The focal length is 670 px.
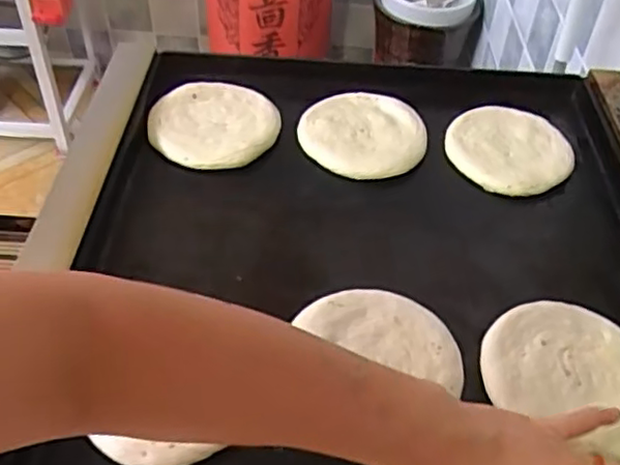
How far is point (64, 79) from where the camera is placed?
212.2cm

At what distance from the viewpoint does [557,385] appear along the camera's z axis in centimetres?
48.6

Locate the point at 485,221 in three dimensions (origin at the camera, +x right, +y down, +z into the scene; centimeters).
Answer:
(16.4, -1.1, 61.7)

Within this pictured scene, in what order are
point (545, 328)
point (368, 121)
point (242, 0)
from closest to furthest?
point (545, 328) < point (368, 121) < point (242, 0)

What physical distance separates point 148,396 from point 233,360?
0.04m

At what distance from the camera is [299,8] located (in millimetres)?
1776

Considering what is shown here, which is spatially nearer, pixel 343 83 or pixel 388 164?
pixel 388 164

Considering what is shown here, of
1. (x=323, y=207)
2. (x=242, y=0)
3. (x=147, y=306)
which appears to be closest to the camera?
(x=147, y=306)

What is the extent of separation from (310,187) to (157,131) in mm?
162

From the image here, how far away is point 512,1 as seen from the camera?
1.59m

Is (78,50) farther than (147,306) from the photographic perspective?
Yes

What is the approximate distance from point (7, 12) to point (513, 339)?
59.84 inches

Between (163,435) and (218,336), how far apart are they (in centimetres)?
6.5

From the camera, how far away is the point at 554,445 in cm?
40.5

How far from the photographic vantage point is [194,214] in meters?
0.62

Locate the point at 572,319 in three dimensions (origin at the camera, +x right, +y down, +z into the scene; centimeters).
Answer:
(20.7, 6.8, 52.4)

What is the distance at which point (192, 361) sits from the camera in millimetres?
333

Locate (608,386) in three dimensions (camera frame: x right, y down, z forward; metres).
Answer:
(0.217, 0.112, 0.486)

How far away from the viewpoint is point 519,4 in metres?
1.55

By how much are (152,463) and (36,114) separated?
1.68 m

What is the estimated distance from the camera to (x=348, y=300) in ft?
1.73

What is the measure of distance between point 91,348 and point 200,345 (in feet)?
0.17

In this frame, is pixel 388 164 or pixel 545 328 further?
pixel 388 164
